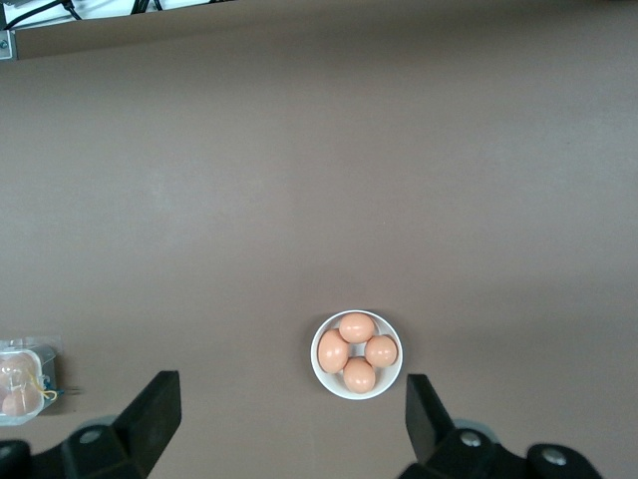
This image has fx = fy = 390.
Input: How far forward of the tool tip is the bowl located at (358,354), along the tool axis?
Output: Roughly 34.9 centimeters.
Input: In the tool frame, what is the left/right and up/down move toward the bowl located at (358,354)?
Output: The gripper should go 6.4 centimeters right and 13.7 centimeters down.
